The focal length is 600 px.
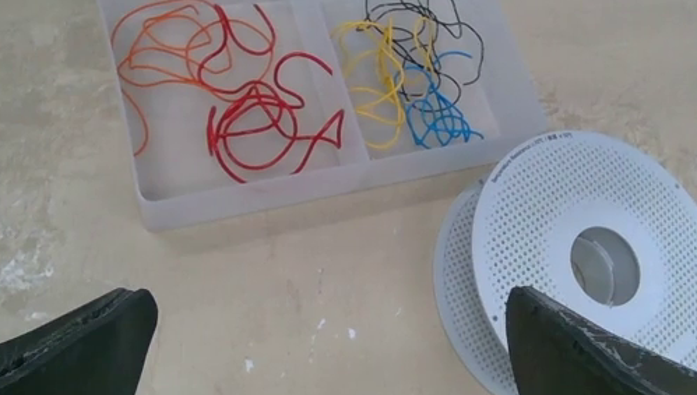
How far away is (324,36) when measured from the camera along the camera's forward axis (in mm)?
425

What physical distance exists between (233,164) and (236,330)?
0.374ft

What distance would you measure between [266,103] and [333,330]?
0.168m

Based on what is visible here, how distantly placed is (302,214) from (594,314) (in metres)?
0.206

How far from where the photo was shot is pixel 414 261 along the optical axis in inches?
17.16

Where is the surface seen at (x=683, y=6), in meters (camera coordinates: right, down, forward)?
(0.347, -0.198, 0.613)

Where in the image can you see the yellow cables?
[384, 70]

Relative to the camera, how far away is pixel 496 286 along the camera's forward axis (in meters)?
0.371

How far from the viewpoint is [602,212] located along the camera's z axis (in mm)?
412

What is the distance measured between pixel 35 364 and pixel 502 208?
33.3cm

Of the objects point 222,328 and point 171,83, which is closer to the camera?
point 222,328

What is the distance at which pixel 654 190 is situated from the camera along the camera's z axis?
0.430m

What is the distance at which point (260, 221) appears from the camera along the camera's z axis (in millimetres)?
416

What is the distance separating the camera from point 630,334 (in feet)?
1.264

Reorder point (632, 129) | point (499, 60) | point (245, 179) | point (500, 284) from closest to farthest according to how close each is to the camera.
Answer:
1. point (500, 284)
2. point (245, 179)
3. point (499, 60)
4. point (632, 129)

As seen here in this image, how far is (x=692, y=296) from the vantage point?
16.05 inches

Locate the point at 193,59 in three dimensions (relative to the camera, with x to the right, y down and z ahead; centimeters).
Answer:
(-11.2, -10.0, 43.6)

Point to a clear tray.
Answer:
(175, 203)

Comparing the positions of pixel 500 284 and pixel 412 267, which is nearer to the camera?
pixel 500 284
